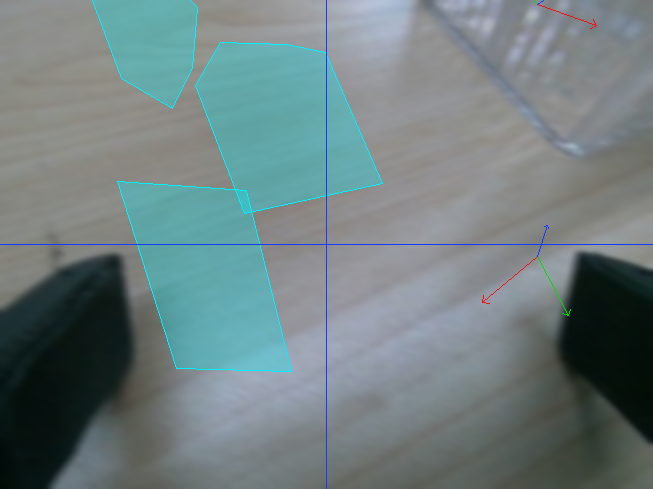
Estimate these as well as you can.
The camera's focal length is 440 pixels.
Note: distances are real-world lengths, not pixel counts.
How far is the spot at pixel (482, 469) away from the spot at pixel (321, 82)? 4.6 in
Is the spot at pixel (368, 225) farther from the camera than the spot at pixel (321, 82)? nope
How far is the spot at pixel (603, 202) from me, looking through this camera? 5.2 in
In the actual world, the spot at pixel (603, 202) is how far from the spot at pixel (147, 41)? 5.8 in
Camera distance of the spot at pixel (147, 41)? 5.6 in
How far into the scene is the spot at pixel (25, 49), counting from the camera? 5.4 in
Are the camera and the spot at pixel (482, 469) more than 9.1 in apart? nope
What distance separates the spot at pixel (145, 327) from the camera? 4.1 in
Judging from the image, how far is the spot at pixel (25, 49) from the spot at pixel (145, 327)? 4.1 in
